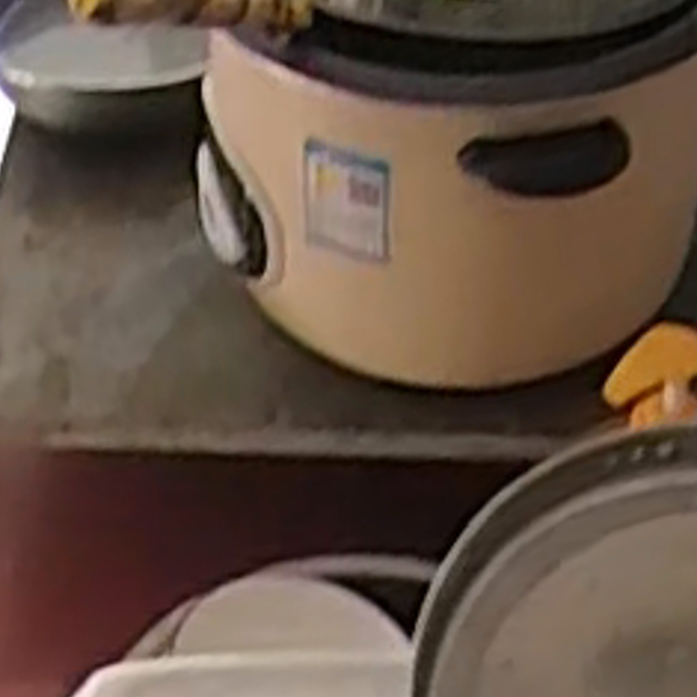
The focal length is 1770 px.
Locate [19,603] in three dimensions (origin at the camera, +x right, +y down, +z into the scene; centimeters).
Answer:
(-19.4, 15.1, 104.8)

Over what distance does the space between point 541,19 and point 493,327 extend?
0.605 ft

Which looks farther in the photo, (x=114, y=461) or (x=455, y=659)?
(x=114, y=461)

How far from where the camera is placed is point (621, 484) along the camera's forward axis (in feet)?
1.74

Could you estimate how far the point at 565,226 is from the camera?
0.89m

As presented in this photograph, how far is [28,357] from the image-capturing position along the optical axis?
3.300 ft

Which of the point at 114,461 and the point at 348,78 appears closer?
the point at 348,78

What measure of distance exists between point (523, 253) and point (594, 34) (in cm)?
12.1

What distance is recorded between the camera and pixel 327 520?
3.284ft

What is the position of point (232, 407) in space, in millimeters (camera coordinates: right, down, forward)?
(-64, 33, 982)

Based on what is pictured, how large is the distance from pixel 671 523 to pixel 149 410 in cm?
49.5

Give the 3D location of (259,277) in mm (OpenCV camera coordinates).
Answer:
(-47, -38, 945)

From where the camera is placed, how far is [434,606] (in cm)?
49.4

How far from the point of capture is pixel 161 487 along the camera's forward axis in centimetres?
99.6

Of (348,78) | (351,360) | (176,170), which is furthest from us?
(176,170)

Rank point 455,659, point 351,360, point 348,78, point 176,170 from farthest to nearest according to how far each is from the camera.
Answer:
1. point 176,170
2. point 351,360
3. point 348,78
4. point 455,659

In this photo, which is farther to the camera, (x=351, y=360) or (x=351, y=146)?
(x=351, y=360)

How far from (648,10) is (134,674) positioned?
417mm

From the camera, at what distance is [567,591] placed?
516 mm

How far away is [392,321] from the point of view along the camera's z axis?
93.4 centimetres

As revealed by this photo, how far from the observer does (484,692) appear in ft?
1.62

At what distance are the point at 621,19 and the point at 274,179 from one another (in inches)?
7.34

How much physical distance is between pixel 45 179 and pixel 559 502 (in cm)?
64.4
